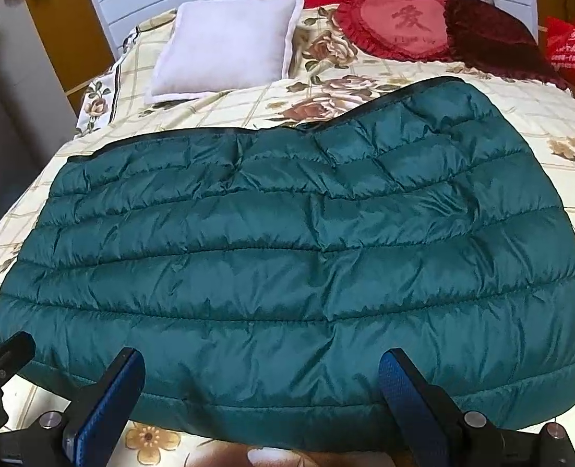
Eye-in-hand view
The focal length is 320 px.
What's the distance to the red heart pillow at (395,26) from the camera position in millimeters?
876
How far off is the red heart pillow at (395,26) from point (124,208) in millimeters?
1068
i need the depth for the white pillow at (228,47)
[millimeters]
754
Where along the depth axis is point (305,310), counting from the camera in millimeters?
153
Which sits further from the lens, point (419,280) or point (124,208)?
point (124,208)
